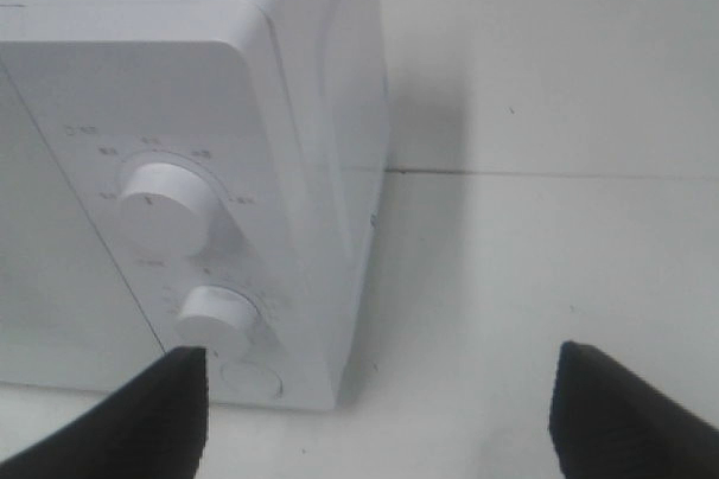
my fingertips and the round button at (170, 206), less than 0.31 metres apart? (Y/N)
Y
